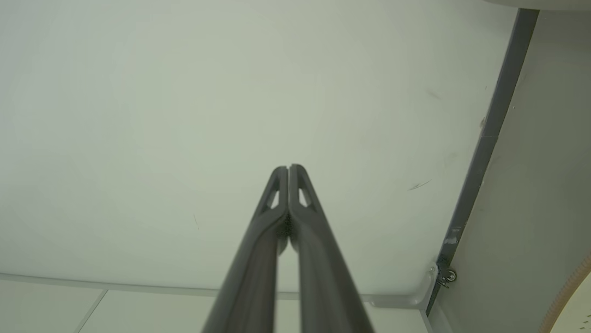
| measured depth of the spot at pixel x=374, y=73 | 686 millimeters. |
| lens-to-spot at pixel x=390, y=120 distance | 744 millimeters. |
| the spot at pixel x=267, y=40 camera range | 644 millimeters. |
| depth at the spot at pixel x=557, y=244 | 579 millimeters. |
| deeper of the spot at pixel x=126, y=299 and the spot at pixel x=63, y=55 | The spot at pixel x=126, y=299. |
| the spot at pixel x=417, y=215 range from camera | 893 millimeters. |
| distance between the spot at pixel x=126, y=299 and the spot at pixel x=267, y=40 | 1047 millimeters. |
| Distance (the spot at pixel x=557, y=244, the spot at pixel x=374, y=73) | 548 millimeters. |
